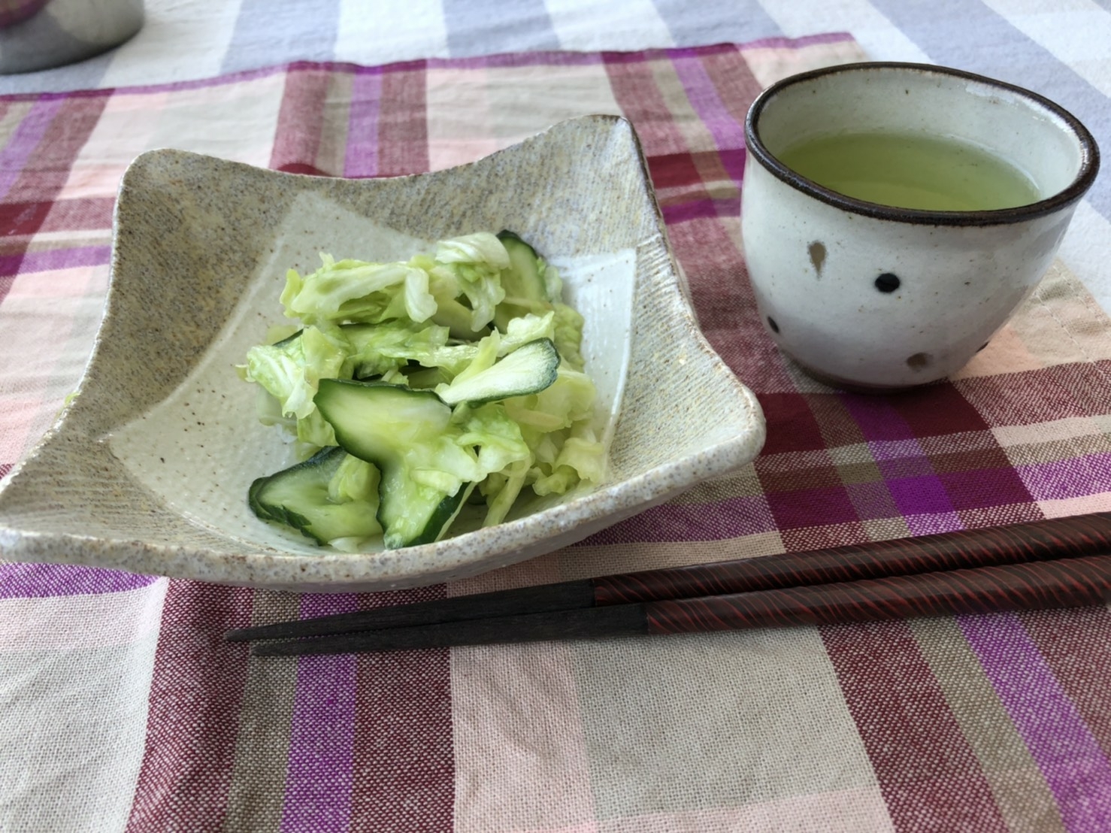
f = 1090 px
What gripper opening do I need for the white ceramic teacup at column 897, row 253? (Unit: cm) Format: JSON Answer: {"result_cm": 8.8}
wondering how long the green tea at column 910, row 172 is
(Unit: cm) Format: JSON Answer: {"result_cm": 6.9}
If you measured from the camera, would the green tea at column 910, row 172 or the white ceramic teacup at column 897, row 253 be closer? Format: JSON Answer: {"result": "white ceramic teacup"}
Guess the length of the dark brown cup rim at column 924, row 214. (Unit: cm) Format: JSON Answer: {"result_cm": 7.8}
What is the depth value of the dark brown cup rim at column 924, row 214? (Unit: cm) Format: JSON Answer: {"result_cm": 23.6}
